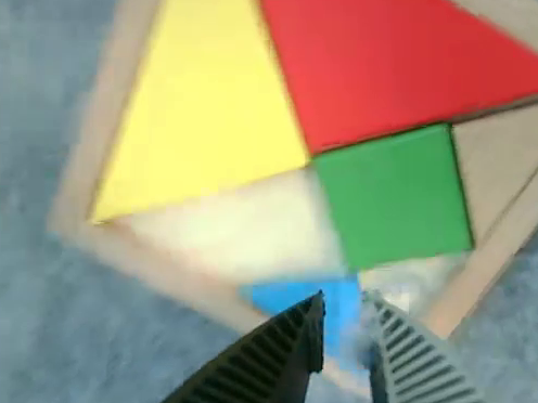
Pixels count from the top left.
Drawing a vertical line through the large red triangle at <393, 46>, how many of the yellow triangle at <204, 101> and the large red triangle at <393, 46> lie strictly to its right in the picture: none or one?
none

If this photo were cut into a left photo and a right photo, which one, left or right, would the large red triangle at <393, 46> mostly be missing from?
left

In the picture, if the green square slid a little to the left, would the sideways gap between the green square and the yellow triangle at <204, 101> widen?
no

